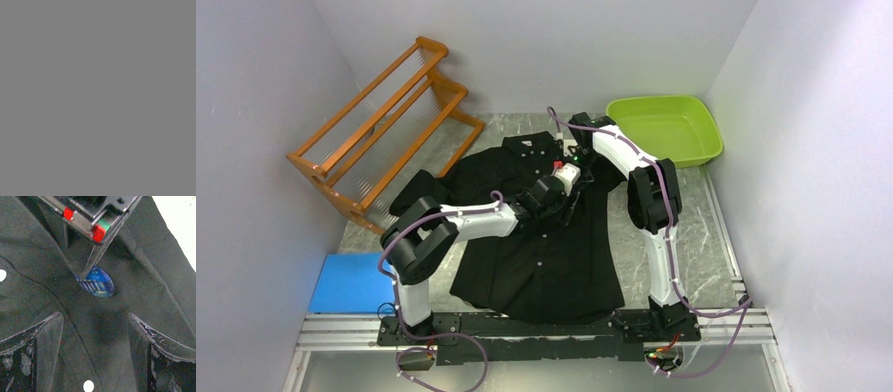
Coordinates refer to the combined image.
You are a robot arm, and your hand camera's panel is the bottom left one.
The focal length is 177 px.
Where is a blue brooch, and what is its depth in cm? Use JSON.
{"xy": [96, 282], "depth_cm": 17.5}
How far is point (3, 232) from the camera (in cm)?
20.3
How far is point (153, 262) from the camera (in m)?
0.22
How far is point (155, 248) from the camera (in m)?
0.22
